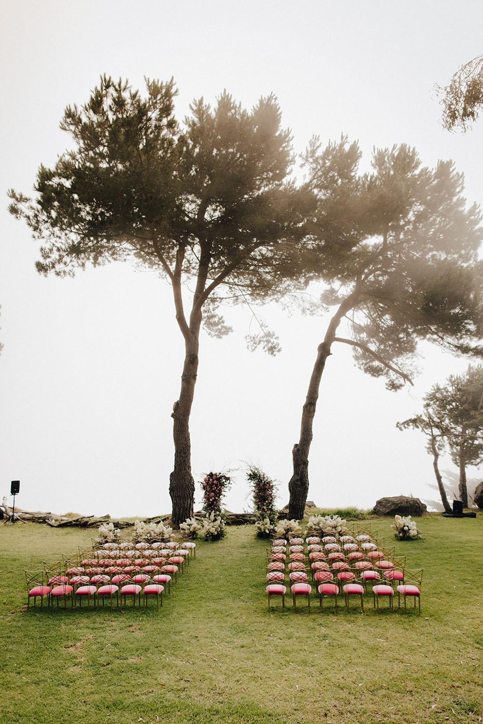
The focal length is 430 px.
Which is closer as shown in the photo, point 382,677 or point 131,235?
point 382,677

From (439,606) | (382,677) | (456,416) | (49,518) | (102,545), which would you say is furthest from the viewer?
(456,416)

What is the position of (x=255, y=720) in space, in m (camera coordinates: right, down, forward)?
(0.13, 3.44, 4.09)

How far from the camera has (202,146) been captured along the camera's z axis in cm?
1235

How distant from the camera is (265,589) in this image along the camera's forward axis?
305 inches

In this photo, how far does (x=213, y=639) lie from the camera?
577 centimetres

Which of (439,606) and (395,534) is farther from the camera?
(395,534)

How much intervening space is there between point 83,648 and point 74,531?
8617mm

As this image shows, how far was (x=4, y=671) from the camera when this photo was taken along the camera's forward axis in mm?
4941

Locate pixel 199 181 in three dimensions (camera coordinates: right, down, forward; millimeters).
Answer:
(-1222, -5218, 12359)

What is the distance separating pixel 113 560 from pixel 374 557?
4.97m

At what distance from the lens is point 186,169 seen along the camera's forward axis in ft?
40.5

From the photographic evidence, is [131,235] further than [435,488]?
No

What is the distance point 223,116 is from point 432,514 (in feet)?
49.7

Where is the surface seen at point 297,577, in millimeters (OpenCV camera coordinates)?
(932, 3570, 7074)

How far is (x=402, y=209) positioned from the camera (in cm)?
1261

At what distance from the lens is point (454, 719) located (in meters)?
4.05

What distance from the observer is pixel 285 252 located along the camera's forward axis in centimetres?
1316

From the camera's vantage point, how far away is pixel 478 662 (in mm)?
4969

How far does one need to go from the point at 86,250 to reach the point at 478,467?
67.2ft

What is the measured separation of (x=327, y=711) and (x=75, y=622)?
3914 mm

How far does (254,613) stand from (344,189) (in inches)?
446

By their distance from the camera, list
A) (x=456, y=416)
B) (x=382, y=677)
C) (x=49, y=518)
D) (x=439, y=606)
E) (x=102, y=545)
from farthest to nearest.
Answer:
(x=456, y=416) > (x=49, y=518) > (x=102, y=545) > (x=439, y=606) > (x=382, y=677)
